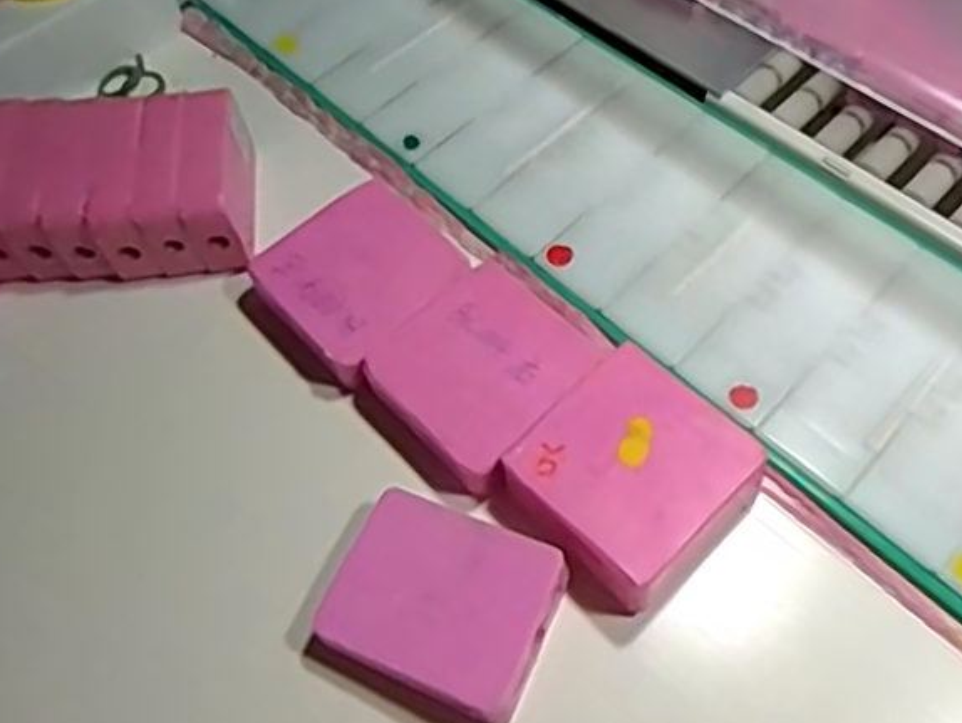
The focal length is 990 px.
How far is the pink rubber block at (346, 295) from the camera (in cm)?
40.6
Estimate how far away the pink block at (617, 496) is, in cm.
34.6
